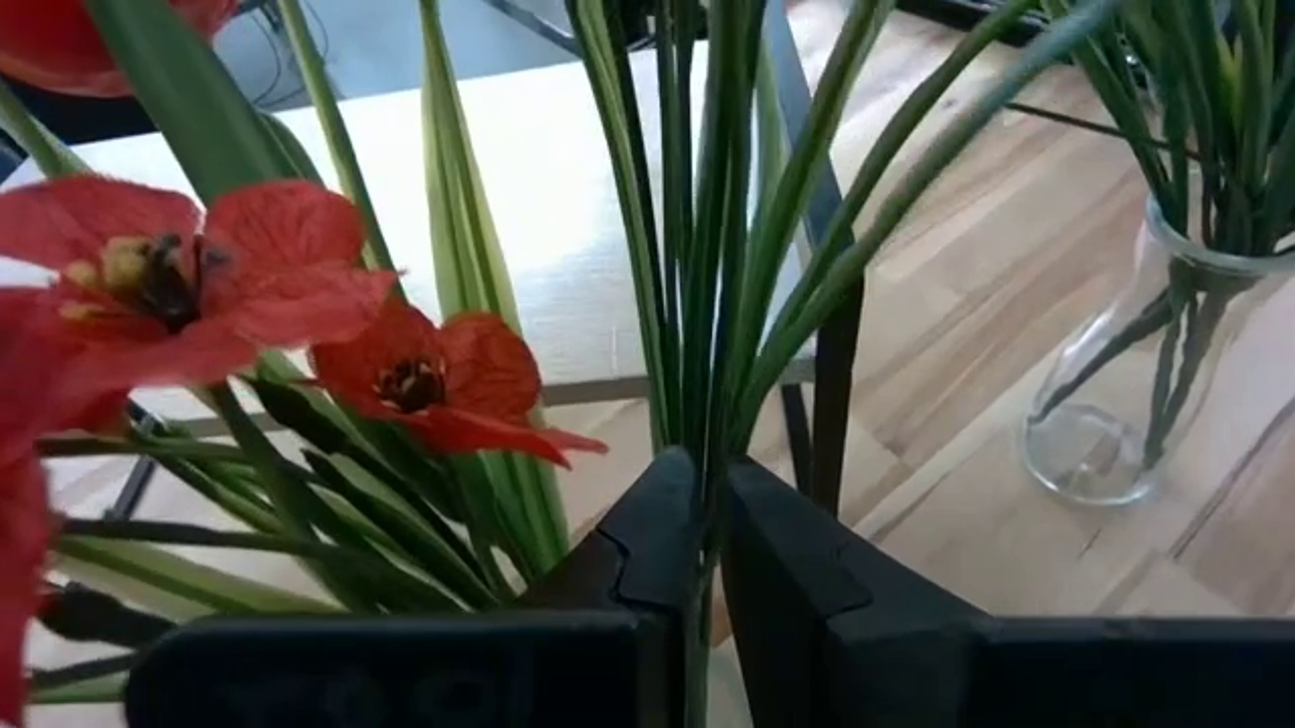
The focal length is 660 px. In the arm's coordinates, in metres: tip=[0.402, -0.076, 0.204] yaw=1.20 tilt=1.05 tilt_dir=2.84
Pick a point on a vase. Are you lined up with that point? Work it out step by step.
Vase: at (1121, 344)
Where the gripper would land if it went straight down: below the picture
Error right in the picture ~ 0.160 m
Error up in the picture ~ 0.114 m
Picture right, in the arm's axes = (cos(yaw), sin(yaw)) = (cos(1.20), sin(1.20)) = (0.362, 0.932)
Picture up, in the arm's axes = (-sin(yaw), cos(yaw)) = (-0.932, 0.362)
Move = error right * picture right + error up * picture up = 0.160 * (0.362, 0.932) + 0.114 * (-0.932, 0.362) = (-0.048, 0.190) m
New position = tip + move = (0.402, -0.076) + (-0.048, 0.190) = (0.354, 0.114) m
Length of the move = sqrt((-0.048)**2 + 0.190**2) = 0.196 m
Lined up (within 0.02 m)? 0.196 >= 0.02, so no
